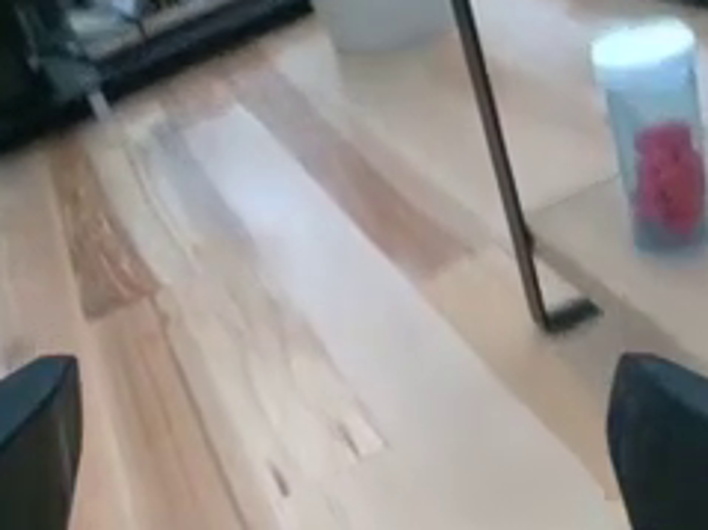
Query: Relative to the small bottle at (647, 51), is the camera's pointing error a leftward one?
Result: yes
Query: Of the two upright gridlines in a rule-of-thirds overlay, which one, right or left, is closer to the small bottle at (647, 51)?
Result: right
